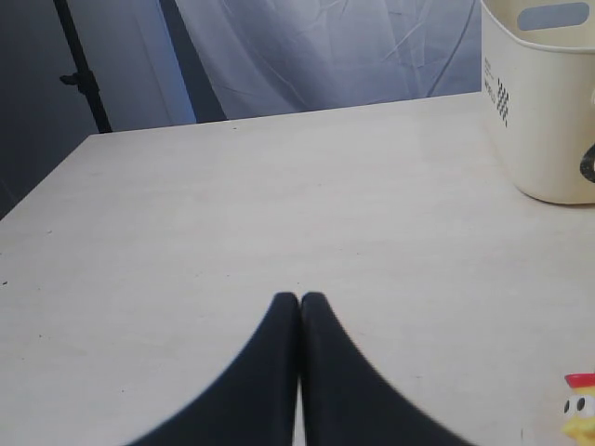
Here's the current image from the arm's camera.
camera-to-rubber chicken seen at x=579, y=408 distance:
0.262 m
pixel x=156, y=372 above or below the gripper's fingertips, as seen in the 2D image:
below
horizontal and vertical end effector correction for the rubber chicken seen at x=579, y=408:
right by 0.159 m, down by 0.130 m
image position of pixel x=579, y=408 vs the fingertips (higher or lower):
lower
